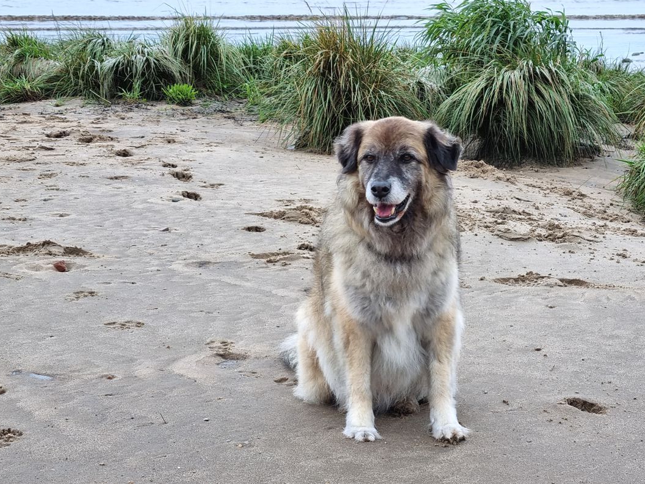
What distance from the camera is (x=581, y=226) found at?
25.5 ft

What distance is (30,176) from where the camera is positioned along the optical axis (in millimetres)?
8396

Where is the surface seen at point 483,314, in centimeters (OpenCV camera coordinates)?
(113, 50, 544)

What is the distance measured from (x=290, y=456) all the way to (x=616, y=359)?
2.25 m

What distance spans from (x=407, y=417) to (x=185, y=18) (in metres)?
11.5

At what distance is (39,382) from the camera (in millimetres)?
4215

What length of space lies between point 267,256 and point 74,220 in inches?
75.0

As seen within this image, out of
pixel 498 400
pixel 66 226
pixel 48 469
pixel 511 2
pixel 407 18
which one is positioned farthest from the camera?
pixel 407 18

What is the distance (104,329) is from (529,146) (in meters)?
7.17

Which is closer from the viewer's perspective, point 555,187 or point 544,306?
point 544,306

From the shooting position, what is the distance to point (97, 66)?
42.6 ft

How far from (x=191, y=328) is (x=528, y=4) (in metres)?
8.51

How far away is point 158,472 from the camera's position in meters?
3.35

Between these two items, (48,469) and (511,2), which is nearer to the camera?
(48,469)

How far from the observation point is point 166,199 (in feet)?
25.7

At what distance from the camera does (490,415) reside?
4.00m

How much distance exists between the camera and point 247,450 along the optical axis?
3.57 m

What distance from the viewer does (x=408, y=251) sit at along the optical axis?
3830 millimetres

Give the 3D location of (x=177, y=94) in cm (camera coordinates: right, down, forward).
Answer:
(-236, -241, 1280)

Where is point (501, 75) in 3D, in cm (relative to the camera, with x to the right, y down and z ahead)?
(237, -220, 1030)

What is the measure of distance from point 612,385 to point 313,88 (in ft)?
22.5

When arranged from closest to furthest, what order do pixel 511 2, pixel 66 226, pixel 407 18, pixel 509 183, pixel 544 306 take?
pixel 544 306 < pixel 66 226 < pixel 509 183 < pixel 511 2 < pixel 407 18

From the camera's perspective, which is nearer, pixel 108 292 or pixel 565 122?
pixel 108 292
